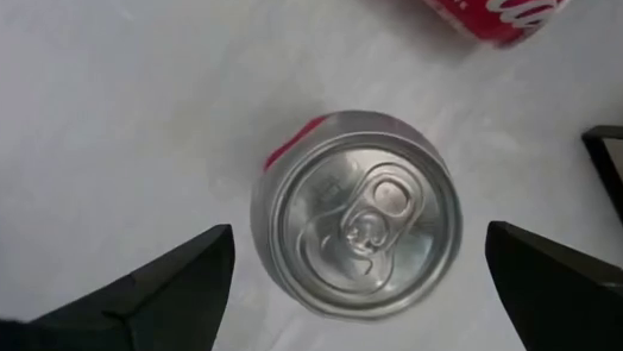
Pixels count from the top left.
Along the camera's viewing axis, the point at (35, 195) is 217 millimeters out.
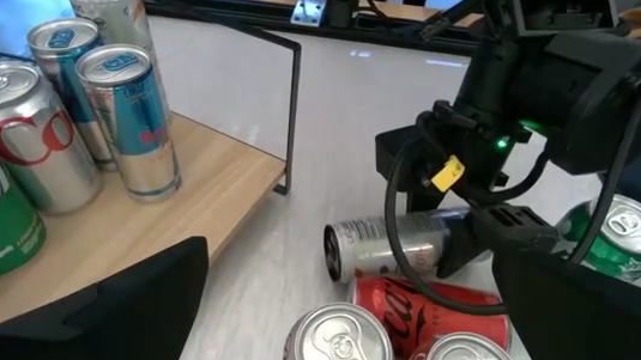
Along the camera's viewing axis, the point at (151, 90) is 284 millimeters out.
